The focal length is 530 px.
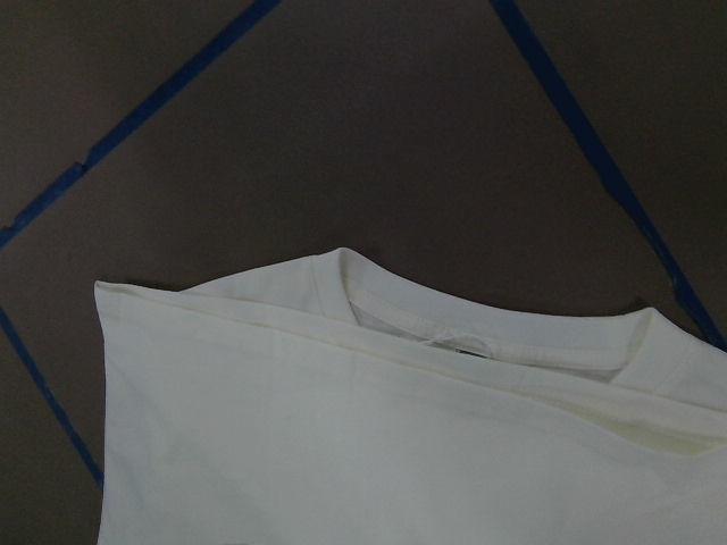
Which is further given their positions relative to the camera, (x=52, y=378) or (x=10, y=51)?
(x=52, y=378)

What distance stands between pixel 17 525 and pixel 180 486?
158 millimetres

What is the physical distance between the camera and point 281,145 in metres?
0.309

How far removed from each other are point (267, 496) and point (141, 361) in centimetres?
12.3

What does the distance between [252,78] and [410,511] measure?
276 mm

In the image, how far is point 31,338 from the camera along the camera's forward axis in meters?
0.373

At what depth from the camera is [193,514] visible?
1.191 feet

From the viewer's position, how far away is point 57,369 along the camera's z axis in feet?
1.221

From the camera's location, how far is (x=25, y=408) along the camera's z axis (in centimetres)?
38.5

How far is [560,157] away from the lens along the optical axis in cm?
27.5

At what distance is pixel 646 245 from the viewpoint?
271 mm

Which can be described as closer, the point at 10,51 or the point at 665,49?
the point at 665,49

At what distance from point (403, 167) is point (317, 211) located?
57 millimetres

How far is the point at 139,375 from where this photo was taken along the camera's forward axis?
1.163 feet

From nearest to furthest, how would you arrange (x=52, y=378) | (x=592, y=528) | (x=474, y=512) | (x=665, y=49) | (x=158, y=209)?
(x=665, y=49)
(x=592, y=528)
(x=474, y=512)
(x=158, y=209)
(x=52, y=378)

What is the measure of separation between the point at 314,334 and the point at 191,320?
8.3 centimetres

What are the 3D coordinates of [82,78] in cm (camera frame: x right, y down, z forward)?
(-17.8, -12.1, 32.9)

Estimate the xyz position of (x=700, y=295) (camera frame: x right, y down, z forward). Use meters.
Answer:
(0.172, 0.013, 0.268)

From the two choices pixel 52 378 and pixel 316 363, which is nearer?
pixel 316 363

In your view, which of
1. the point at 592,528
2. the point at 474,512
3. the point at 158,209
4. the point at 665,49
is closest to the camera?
the point at 665,49

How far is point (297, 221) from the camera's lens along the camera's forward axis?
31.4cm

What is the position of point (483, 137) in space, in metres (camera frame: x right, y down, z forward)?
(0.064, -0.072, 0.283)

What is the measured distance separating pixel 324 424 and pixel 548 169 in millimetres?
198
